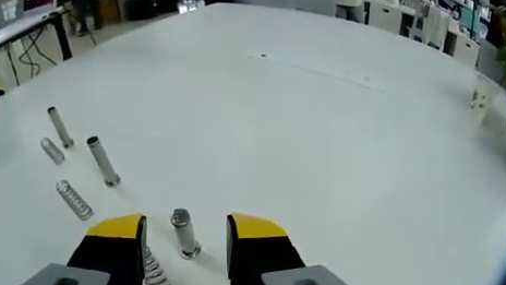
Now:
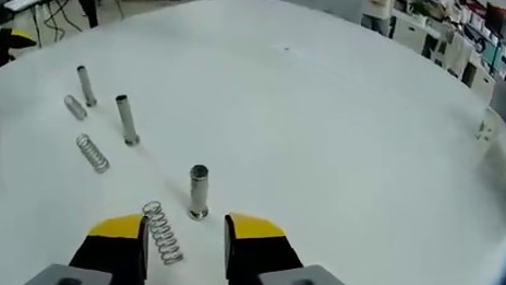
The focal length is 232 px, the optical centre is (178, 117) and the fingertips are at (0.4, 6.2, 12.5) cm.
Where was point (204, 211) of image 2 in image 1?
[196, 249]
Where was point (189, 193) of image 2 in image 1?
[175, 236]
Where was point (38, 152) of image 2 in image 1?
[20, 202]
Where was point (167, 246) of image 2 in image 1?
out of view
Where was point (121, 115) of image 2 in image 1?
[96, 158]
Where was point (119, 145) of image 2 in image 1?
[100, 188]
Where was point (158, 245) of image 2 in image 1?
out of view
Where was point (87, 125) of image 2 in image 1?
[66, 168]
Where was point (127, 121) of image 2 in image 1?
[102, 164]
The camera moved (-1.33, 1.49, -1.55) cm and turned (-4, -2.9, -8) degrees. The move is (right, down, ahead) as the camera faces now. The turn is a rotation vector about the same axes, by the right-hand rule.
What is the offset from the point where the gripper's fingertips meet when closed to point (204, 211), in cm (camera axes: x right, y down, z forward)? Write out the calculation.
Same point in image 1: (196, 249)
Lens distortion: too large to triangulate
Depth by eye ≈ 17.2 cm
Right of the camera ≈ 2.0 cm
Down from the camera ≈ 7.5 cm
Offset = (right, down, depth) − fingertips = (2.0, 7.5, 17.2) − (0.4, 6.2, 12.5) = (1.6, 1.3, 4.7) cm
Between the fingers? no
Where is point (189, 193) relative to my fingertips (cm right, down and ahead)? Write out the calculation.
Same point in image 1: (175, 236)
Lens distortion: too large to triangulate
Depth by eye ≈ 19.4 cm
Right of the camera ≈ 0.9 cm
Down from the camera ≈ 6.7 cm
Offset = (right, down, depth) − fingertips = (0.9, 6.7, 19.4) − (0.4, 6.2, 12.5) = (0.5, 0.5, 6.9) cm
Between the fingers? no
